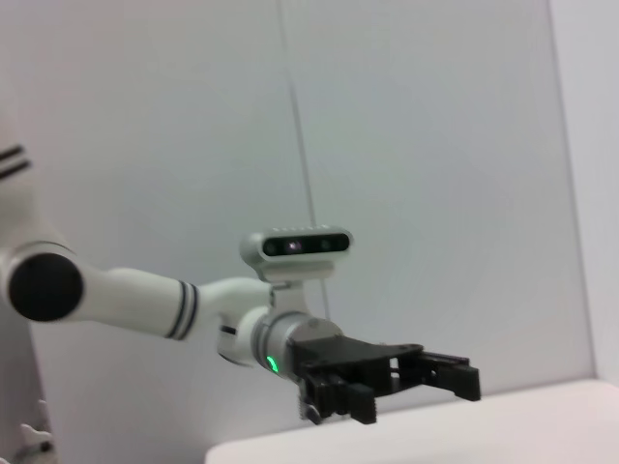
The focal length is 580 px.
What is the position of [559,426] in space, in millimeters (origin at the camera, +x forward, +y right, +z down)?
(751, 309, 246)

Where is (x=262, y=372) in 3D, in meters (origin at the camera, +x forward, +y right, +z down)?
(0.816, -0.074, 0.194)

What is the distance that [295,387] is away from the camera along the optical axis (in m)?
0.823

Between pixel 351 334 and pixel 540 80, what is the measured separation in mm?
459

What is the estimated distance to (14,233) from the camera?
1.557ft

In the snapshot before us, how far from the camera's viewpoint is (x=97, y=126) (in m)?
0.762

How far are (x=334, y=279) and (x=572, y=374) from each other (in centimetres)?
39.4

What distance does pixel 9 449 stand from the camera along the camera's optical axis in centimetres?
251.1

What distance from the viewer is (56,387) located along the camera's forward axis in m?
0.771

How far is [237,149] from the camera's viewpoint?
2.611ft

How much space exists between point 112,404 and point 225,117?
412 millimetres

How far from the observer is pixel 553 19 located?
2.789 feet

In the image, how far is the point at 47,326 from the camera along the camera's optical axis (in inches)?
30.15

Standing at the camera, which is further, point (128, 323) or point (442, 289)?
point (442, 289)

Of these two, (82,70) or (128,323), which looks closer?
(128,323)

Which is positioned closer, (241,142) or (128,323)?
(128,323)

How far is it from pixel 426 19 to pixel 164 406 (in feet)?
2.110

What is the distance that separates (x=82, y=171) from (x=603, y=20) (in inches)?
27.85

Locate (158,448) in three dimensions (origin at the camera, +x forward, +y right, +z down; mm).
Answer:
(798, -213, 290)

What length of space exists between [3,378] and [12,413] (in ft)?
0.653

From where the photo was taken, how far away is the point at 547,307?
0.882 metres
